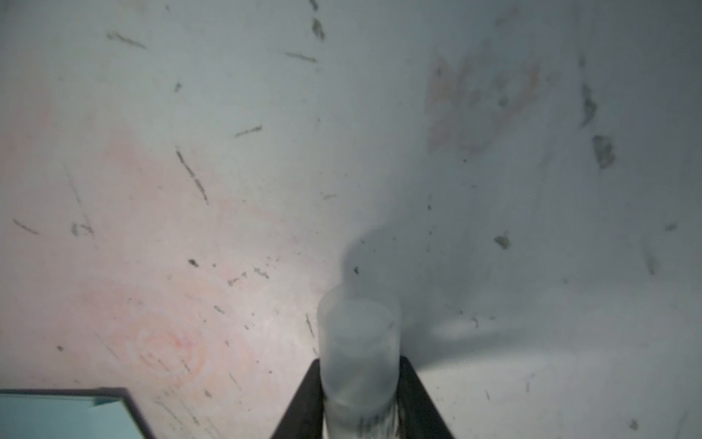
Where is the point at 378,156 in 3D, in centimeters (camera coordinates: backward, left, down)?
(-7.2, -0.6, -2.0)

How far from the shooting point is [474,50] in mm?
62

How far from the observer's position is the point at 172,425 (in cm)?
12.8

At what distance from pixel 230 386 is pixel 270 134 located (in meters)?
0.106

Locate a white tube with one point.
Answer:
[358,342]

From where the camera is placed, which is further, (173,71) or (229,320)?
(229,320)

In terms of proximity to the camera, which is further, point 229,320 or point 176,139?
point 229,320

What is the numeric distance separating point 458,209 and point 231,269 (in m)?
0.082

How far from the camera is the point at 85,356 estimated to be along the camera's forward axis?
0.118m

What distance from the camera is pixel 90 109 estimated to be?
0.256 ft

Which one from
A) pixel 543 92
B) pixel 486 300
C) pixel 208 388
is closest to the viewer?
pixel 543 92

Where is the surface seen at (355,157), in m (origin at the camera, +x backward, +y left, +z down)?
(-0.073, 0.000, -0.020)

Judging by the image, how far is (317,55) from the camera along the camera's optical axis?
6.6 cm

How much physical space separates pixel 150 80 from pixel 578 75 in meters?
0.116

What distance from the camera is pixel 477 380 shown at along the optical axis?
95 mm

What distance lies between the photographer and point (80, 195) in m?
0.089

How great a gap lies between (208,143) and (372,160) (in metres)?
0.052

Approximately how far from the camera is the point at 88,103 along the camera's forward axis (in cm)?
7.7
